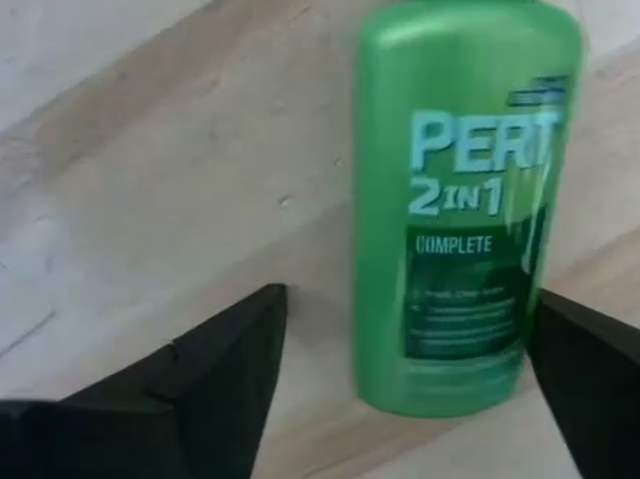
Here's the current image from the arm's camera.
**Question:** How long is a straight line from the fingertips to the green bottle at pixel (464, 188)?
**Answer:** 4.2 cm.

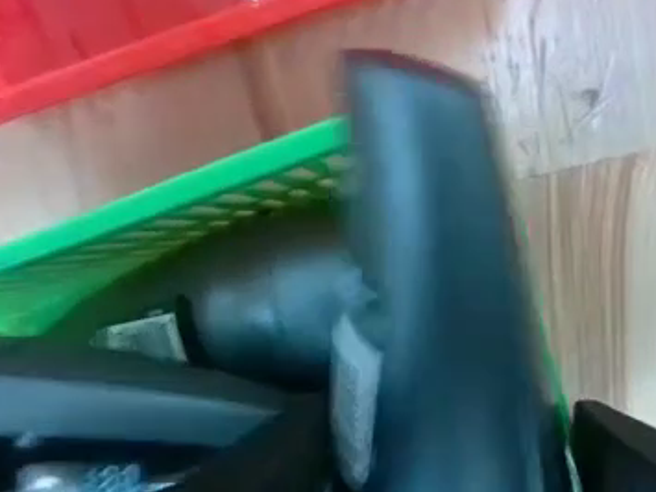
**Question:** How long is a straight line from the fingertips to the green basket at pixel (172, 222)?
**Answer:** 6.4 cm.

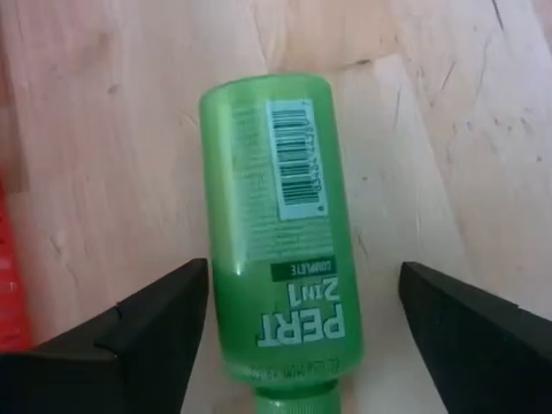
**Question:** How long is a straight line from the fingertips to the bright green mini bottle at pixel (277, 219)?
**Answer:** 2.6 cm.

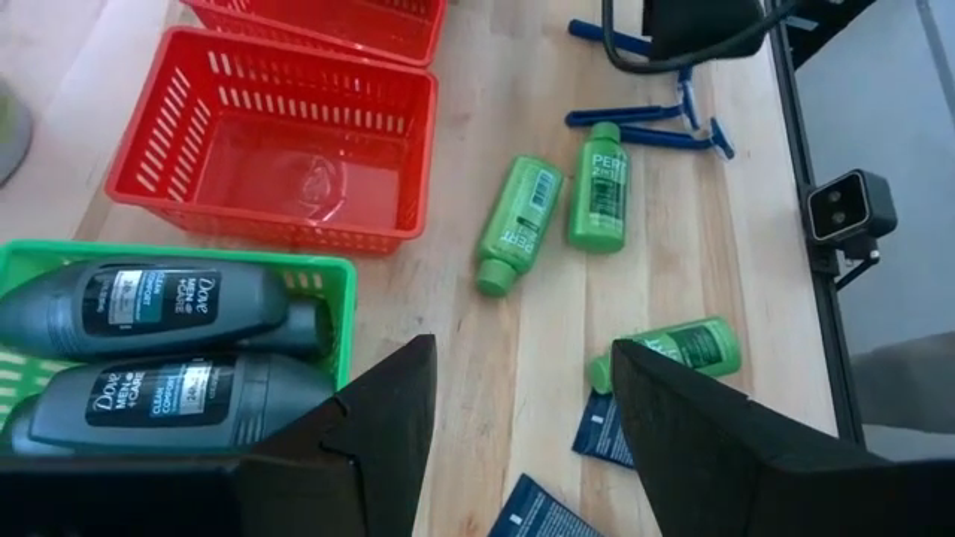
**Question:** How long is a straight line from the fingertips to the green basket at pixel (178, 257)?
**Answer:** 18.5 cm.

